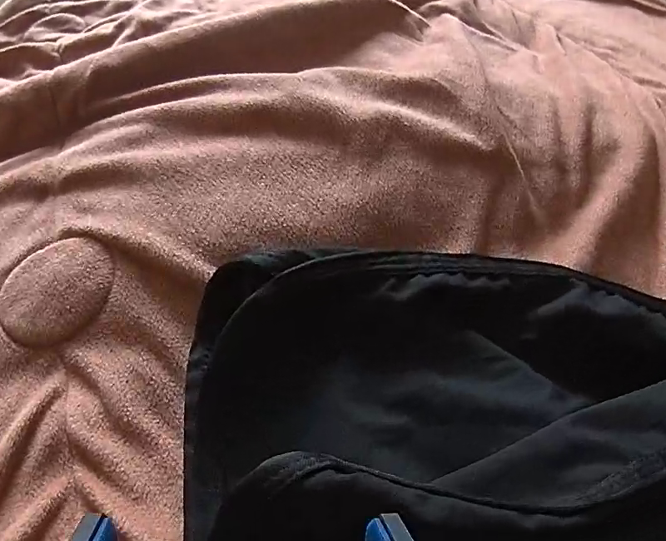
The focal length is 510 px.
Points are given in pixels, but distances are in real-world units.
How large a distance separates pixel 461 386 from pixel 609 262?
0.11m

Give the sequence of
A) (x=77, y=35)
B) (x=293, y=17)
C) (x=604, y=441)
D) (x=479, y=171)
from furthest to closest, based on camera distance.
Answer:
(x=77, y=35) → (x=293, y=17) → (x=479, y=171) → (x=604, y=441)

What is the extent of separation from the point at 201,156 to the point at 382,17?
0.19 meters

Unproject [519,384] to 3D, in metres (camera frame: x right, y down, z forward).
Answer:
(0.065, 0.035, 0.166)

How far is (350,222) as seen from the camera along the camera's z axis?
0.692ft

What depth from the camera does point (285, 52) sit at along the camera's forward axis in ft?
0.96

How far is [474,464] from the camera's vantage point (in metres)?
0.14

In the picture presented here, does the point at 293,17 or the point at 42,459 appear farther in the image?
the point at 293,17

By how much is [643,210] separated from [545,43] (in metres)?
0.17

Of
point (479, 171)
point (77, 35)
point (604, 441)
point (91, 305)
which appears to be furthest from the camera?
point (77, 35)

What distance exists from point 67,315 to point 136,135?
10.6 cm

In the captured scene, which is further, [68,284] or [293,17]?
[293,17]

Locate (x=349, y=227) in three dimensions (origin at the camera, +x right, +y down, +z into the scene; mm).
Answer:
(7, -18, 210)

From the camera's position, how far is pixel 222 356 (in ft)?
0.54

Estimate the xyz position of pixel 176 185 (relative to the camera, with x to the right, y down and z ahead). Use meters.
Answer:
(-0.067, -0.040, 0.220)

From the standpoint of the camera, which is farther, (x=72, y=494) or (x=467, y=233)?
(x=467, y=233)

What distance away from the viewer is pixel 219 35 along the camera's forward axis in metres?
0.29

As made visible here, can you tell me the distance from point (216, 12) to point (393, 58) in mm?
167

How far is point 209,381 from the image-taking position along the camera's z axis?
0.16 m

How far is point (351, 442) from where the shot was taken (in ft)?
0.50

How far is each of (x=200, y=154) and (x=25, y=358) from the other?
0.12m

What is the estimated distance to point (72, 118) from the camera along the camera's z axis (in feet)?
0.88

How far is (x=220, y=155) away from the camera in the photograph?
0.754ft
